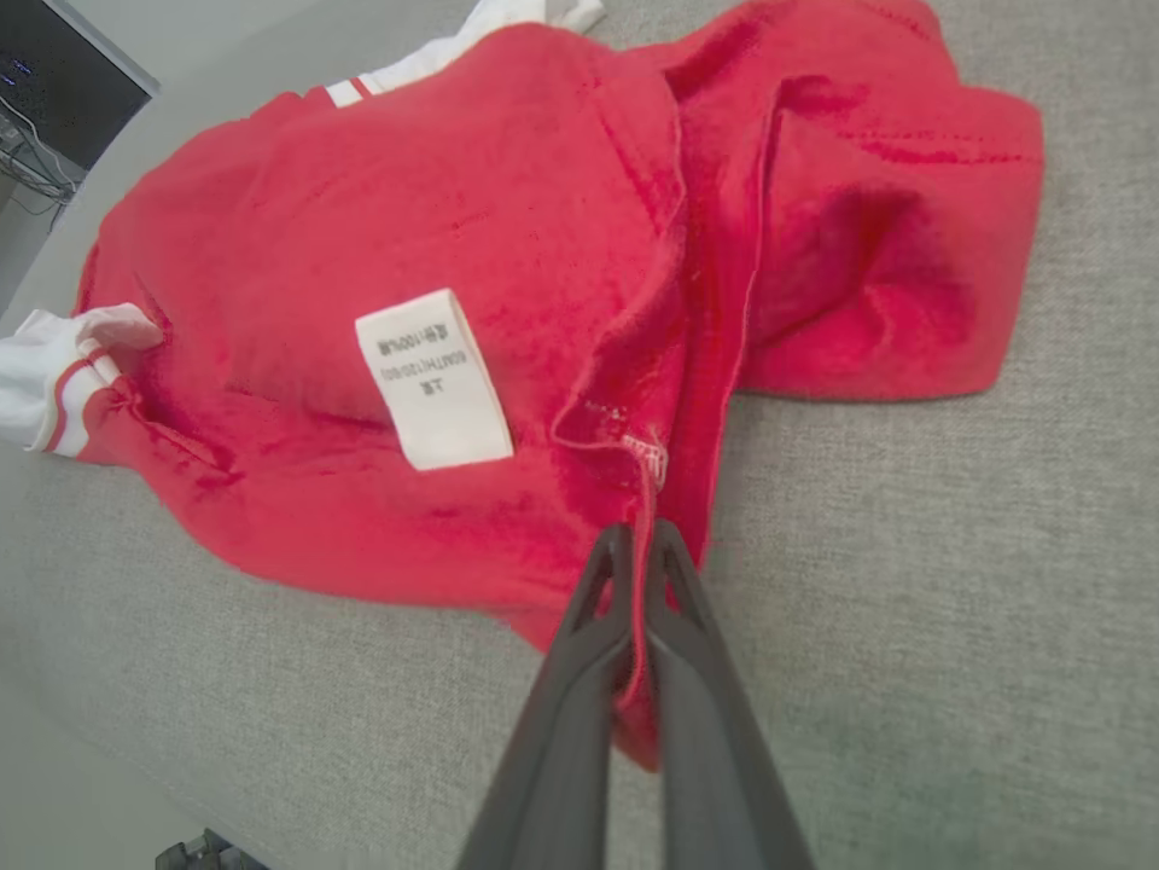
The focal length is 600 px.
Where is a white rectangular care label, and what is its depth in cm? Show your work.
Location: (435, 376)
Opposite edges: (401, 305), (467, 463)
Span in the image = sqrt((467 - 401)**2 + (463 - 305)**2) = 171 px
Real span ~ 3.7 cm
Distance = focal length * real span / span in the image = 600 * 3.7 / 171 = 13.0 cm
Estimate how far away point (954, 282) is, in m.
0.108
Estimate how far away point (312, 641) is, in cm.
17.2
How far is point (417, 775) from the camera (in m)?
0.145
